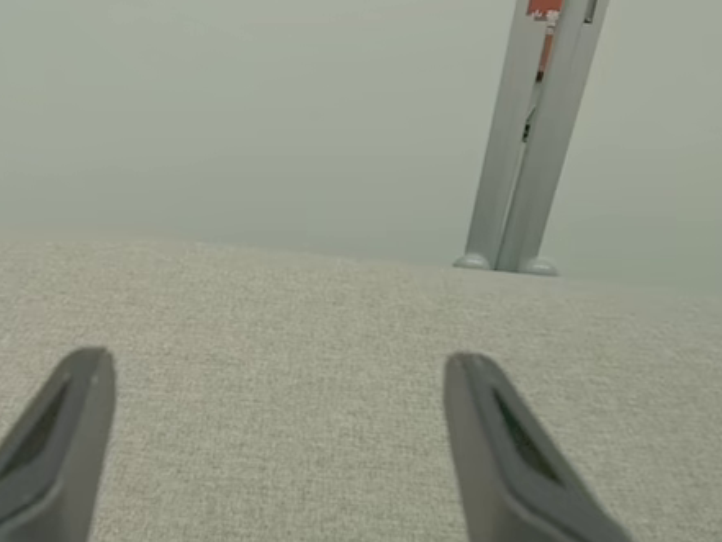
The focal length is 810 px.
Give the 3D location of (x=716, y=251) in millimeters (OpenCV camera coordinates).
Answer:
(346, -17, 835)

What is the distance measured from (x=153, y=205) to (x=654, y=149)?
0.475m

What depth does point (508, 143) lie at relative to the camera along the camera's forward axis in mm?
779

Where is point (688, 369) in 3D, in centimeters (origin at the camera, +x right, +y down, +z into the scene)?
(15.3, 4.7, 39.6)

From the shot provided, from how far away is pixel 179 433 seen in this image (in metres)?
0.299

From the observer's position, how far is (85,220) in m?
0.775

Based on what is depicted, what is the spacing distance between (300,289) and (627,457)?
0.180m

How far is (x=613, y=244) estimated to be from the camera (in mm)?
829

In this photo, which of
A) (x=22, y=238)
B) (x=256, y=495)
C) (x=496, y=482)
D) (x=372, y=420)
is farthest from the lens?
(x=22, y=238)

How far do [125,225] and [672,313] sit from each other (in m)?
0.523

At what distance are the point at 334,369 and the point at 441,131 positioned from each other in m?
0.457

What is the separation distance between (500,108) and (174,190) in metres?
0.314

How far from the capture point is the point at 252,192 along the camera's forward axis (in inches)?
30.65

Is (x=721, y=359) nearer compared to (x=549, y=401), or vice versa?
(x=549, y=401)

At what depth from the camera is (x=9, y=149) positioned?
74.0 centimetres

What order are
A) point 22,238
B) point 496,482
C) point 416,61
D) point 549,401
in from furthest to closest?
point 416,61
point 22,238
point 549,401
point 496,482

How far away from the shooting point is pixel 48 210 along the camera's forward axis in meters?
0.764

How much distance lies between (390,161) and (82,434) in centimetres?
70.2

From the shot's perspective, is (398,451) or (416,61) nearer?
(398,451)

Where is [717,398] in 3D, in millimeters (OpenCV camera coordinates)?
(157, 58, 372)

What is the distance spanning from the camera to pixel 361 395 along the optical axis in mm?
337

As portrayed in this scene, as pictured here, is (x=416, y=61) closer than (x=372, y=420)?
No

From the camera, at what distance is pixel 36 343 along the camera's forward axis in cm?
34.6
